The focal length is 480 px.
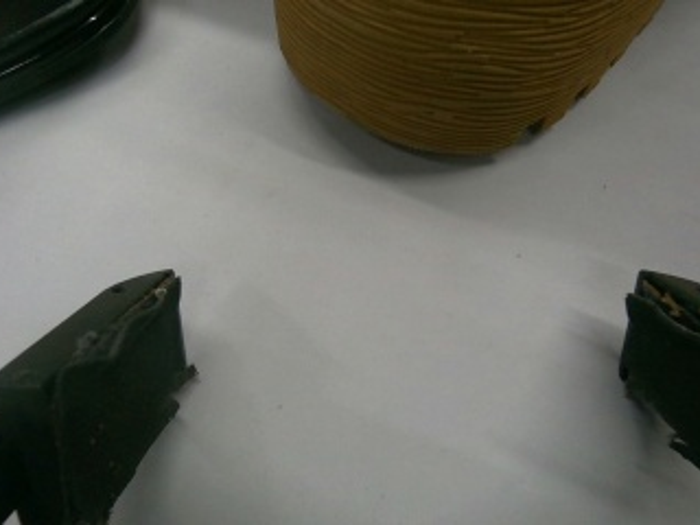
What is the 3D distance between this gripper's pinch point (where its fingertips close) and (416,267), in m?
0.007

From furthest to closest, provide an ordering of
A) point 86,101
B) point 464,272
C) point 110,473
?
point 86,101, point 464,272, point 110,473

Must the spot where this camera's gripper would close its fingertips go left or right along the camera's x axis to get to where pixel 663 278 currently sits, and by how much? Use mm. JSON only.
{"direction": "right", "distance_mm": 42}

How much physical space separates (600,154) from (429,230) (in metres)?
0.053

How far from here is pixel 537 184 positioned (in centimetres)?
12.0

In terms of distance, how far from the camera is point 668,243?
0.367 feet

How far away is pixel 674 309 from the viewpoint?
0.241 ft

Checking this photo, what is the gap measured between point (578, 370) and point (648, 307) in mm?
27

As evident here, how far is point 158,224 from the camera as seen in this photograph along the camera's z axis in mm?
116

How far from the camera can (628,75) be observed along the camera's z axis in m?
0.137

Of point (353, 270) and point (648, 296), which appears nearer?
point (648, 296)

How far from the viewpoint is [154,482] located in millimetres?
90

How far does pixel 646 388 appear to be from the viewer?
78 millimetres

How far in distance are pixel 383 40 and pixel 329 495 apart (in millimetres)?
88

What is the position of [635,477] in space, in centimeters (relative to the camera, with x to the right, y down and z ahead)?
(5.4, 4.1, 8.9)

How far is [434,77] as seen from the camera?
96mm

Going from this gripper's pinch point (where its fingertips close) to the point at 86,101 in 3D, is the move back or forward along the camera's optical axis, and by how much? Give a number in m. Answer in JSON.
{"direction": "forward", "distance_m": 0.023}

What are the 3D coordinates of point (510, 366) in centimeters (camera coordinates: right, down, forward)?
(3.4, 2.2, 9.9)

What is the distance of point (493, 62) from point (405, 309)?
0.175 feet

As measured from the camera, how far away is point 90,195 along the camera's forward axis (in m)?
0.120

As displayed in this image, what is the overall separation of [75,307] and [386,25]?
0.291ft

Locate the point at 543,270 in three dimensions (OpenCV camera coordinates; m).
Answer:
(0.045, 0.002, 0.109)

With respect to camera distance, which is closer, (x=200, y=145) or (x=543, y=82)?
(x=543, y=82)

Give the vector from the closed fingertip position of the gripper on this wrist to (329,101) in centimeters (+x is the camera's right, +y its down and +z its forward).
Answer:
(-1.6, -4.6, 0.5)

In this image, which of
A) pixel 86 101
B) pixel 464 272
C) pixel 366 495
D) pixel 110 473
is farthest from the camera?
pixel 86 101

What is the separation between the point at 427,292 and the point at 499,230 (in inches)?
0.97
